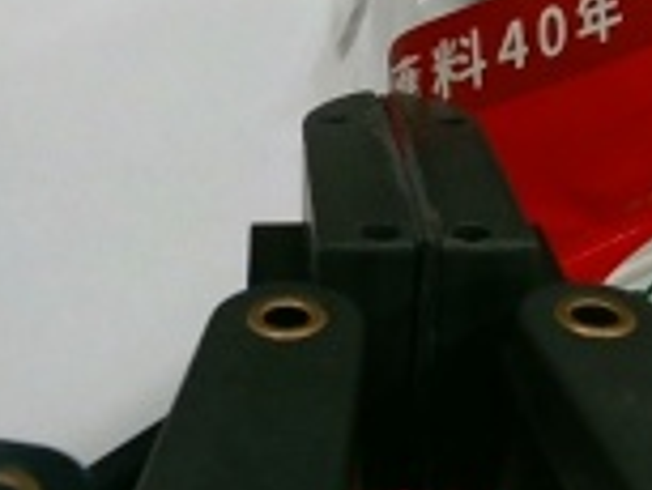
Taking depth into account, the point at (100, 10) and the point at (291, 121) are 89mm apart.
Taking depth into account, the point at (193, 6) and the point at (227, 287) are 124mm apart.
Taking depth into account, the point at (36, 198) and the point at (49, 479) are 234mm apart.
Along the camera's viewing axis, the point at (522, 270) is 84mm out.
